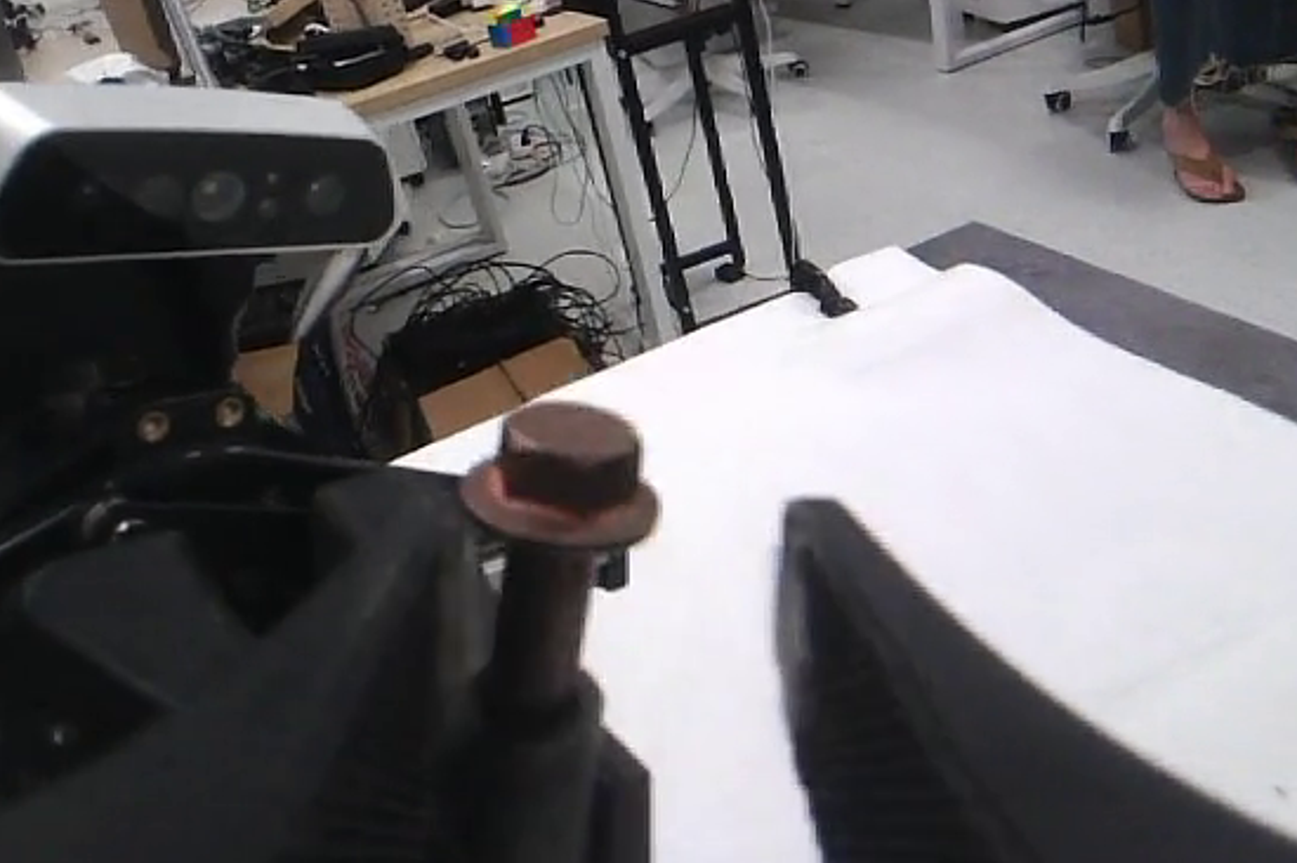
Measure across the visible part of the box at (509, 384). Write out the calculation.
Real span ≈ 28.9 cm
Edges: (425, 422), (578, 355)
Span in the image = √((578 - 425)² + (422 - 355)²) = 167 px
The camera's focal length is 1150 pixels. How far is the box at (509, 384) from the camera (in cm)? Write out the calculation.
Distance = focal length × real span / span in the image = 1150 × 28.9 / 167 = 199.0 cm
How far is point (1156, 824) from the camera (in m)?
0.066
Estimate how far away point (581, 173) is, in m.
3.306
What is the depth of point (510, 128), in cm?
348.5
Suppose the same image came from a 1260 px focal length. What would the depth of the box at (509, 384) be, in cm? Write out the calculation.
Distance = focal length × real span / span in the image = 1260 × 28.9 / 167 = 218.0 cm
